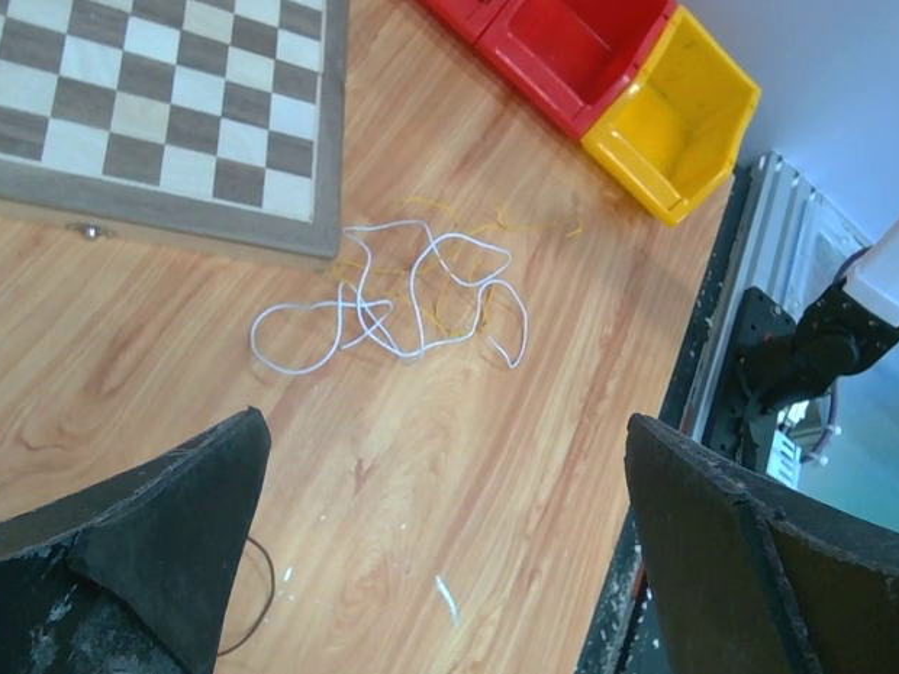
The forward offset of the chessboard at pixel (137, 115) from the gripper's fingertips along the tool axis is 27.3 cm.
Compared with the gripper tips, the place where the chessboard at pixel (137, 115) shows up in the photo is higher.
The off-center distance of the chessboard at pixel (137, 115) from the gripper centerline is 19.2 cm to the left.
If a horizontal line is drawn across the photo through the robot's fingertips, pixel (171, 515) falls below it.
